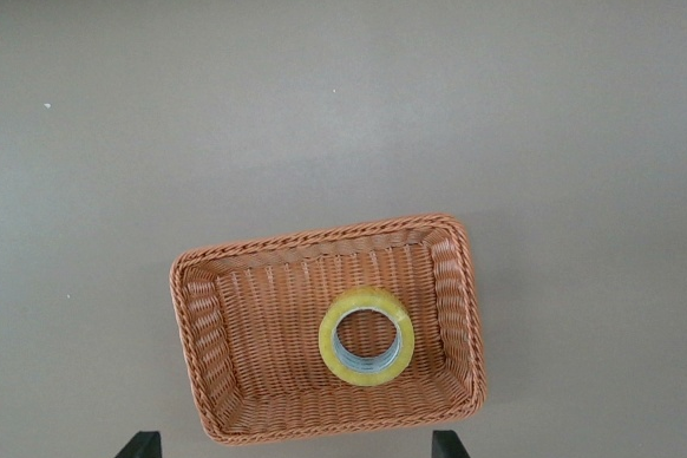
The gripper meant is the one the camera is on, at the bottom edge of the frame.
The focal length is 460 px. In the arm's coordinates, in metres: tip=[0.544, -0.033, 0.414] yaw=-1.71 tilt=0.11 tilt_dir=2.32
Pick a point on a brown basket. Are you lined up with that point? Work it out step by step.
Brown basket: pixel (254, 299)
Where the gripper would land: (342, 260)
Gap right in the image: about -0.114 m
Gap up in the image: about -0.049 m
Image right, in the arm's axes = (cos(yaw), sin(yaw)) = (cos(-1.71), sin(-1.71)) = (-0.139, -0.990)
Image up, in the arm's axes = (-sin(yaw), cos(yaw)) = (0.990, -0.139)
Move = gap right * image right + gap up * image up = -0.114 * (-0.139, -0.990) + (-0.049) * (0.990, -0.139) = (-0.033, 0.120) m
New position = tip + move = (0.544, -0.033) + (-0.033, 0.120) = (0.511, 0.087) m
Distance to move = sqrt((-0.033)^2 + 0.120^2) = 0.124 m
Lined up (within 0.02 m)? 0.124 >= 0.02, so no
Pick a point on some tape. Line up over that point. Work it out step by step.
Tape: pixel (355, 370)
Where the gripper would land: (342, 260)
Gap right in the image: about 0.016 m
Gap up in the image: about -0.125 m
Image right, in the arm's axes = (cos(yaw), sin(yaw)) = (cos(-1.71), sin(-1.71)) = (-0.139, -0.990)
Image up, in the arm's axes = (-sin(yaw), cos(yaw)) = (0.990, -0.139)
Move = gap right * image right + gap up * image up = 0.016 * (-0.139, -0.990) + (-0.125) * (0.990, -0.139) = (-0.126, 0.002) m
New position = tip + move = (0.544, -0.033) + (-0.126, 0.002) = (0.418, -0.031) m
Distance to move = sqrt((-0.126)^2 + 0.002^2) = 0.126 m
Lined up to begin with (within 0.02 m)? 0.126 >= 0.02, so no
